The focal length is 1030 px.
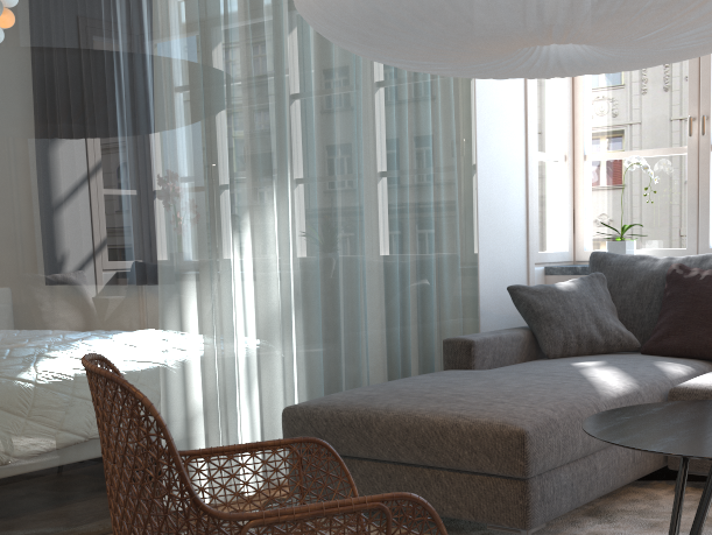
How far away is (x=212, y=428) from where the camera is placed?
11.5 ft

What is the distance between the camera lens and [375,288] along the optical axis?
4217 millimetres

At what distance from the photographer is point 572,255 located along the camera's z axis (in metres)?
5.53

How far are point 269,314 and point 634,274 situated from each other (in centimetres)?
181

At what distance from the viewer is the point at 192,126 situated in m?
3.49

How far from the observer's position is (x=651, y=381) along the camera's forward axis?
367cm

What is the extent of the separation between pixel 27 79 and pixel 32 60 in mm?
59

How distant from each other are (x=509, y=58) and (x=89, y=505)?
183 centimetres

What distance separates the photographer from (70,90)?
3.13 metres

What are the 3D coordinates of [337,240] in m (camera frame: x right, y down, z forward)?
(-0.07, -0.10, 4.04)

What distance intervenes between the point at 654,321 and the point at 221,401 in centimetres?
201

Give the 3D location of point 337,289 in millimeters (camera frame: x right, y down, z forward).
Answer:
(-71, 88, 4029)

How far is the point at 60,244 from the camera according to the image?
3.08 m

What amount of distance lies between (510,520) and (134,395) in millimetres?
1452

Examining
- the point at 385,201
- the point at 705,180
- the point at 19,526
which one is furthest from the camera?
the point at 705,180

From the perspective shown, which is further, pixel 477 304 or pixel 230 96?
pixel 477 304

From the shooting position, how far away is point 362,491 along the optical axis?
10.8 feet

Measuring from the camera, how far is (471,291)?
4.77 metres

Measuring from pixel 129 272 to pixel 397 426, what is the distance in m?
0.96

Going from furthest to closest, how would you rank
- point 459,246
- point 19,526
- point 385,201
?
point 459,246 → point 385,201 → point 19,526

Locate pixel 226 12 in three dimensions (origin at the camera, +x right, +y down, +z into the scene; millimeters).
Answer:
(-428, -846, 3616)

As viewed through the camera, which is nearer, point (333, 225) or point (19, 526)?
point (19, 526)

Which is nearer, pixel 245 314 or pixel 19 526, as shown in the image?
pixel 19 526
